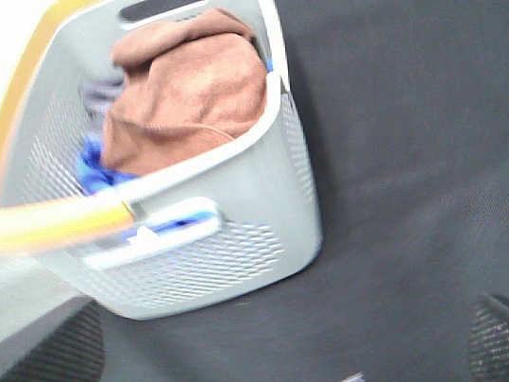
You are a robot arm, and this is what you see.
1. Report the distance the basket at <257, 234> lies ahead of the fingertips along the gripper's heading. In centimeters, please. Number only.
25.0
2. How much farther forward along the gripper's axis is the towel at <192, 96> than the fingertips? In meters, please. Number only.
0.435
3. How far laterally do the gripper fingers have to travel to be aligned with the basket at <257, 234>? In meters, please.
0.020 to the left
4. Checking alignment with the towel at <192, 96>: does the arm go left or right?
left
